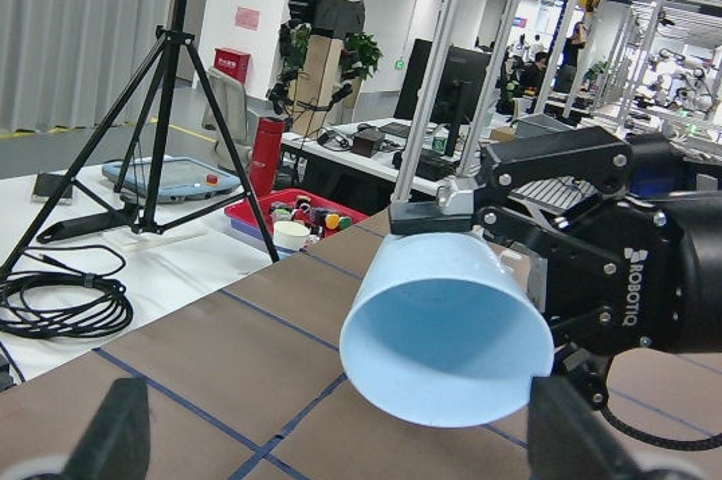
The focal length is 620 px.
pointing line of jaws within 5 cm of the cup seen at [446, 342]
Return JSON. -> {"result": false}
